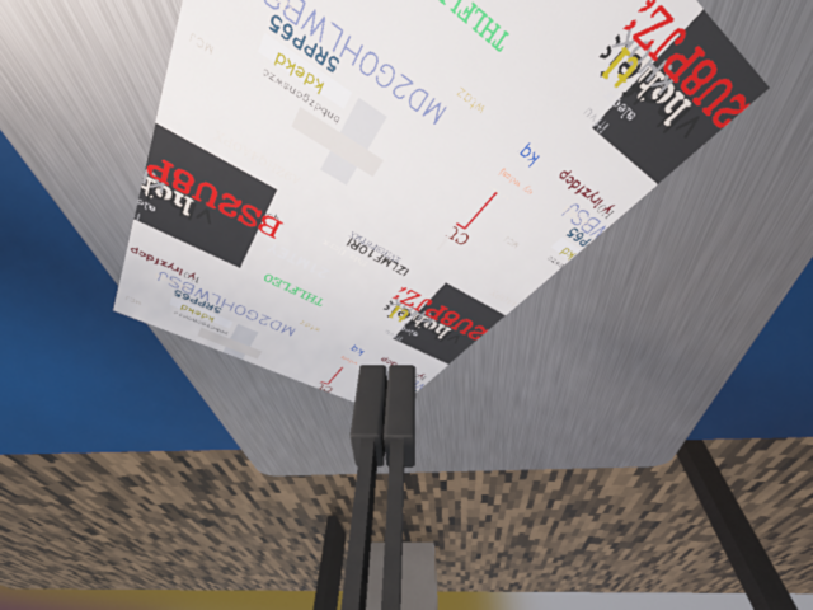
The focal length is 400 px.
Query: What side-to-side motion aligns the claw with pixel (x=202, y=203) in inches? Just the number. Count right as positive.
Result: -4.0
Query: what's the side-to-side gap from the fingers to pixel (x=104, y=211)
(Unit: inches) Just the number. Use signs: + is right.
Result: -6.1
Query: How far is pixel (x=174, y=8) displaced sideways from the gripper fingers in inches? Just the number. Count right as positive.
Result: -3.3
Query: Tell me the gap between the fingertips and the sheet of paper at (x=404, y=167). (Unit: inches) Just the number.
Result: 4.1
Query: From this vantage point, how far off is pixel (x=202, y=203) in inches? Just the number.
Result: 8.2
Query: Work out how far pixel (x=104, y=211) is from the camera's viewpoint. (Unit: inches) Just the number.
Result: 8.4
